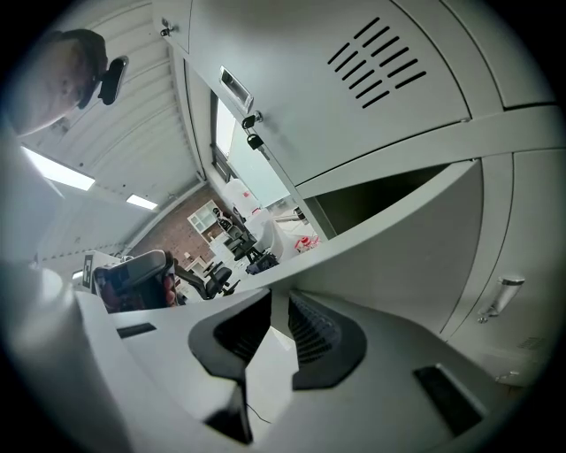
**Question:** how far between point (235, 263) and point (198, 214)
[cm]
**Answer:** 205.2

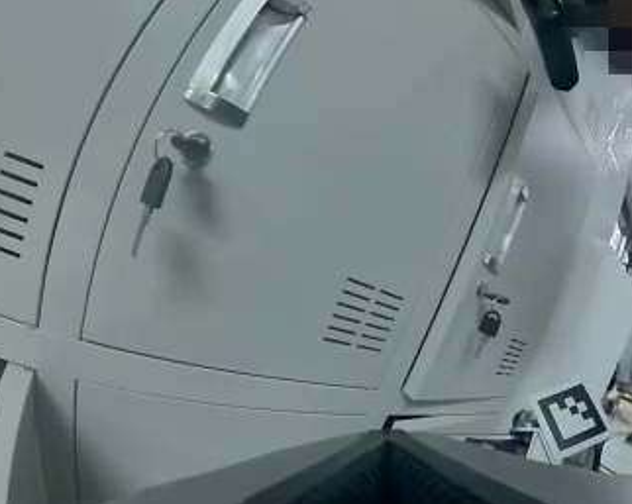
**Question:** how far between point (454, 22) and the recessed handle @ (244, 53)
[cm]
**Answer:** 20.5

